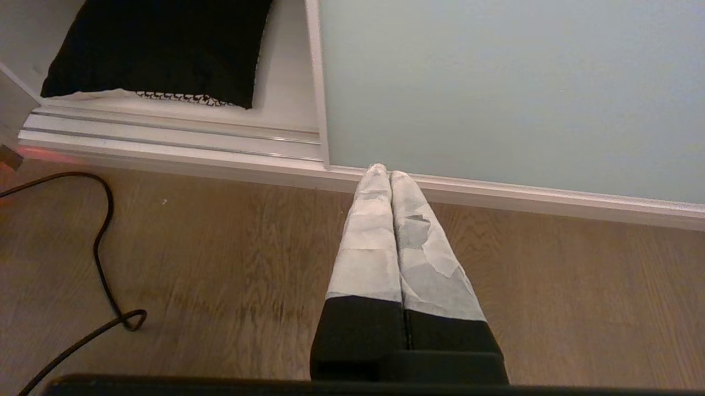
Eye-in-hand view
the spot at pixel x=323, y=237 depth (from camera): 77.7 centimeters
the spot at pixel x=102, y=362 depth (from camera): 65.4 centimeters
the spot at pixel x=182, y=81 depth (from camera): 73.9 centimeters
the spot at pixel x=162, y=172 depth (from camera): 82.1 centimeters
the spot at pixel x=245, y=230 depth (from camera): 77.5 centimeters
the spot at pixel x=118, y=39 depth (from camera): 77.2 centimeters
